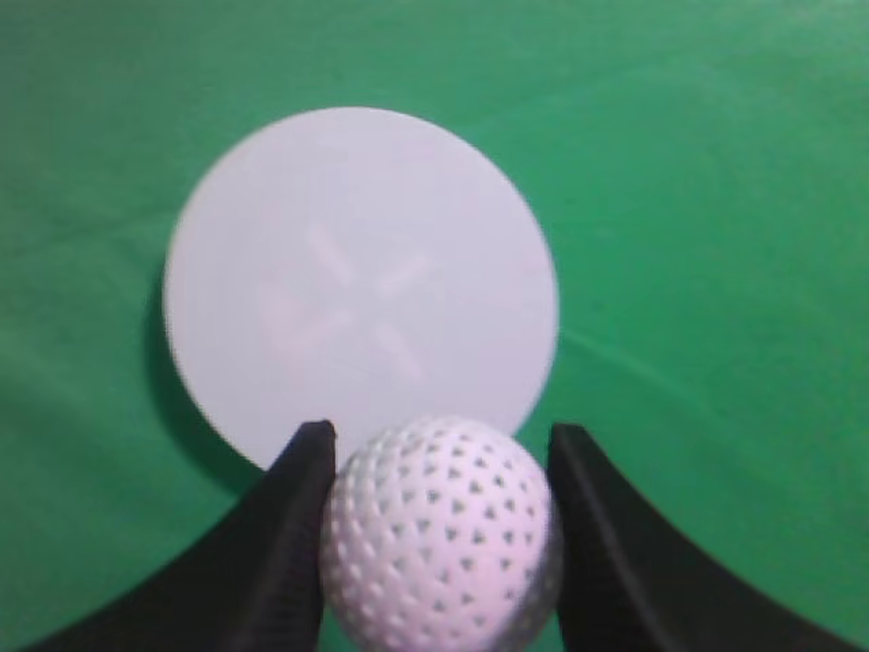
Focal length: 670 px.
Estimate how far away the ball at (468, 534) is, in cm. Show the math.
Actual size: about 3.4 cm
Edge pixels: (326, 534), (560, 534)
Size in the image = 560 - 326 = 234 px
Depth = focal length * actual size / size in the image = 670 * 3.4 / 234 = 9.7 cm
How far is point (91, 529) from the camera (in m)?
0.227
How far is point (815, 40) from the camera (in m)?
0.196
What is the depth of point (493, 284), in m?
0.205
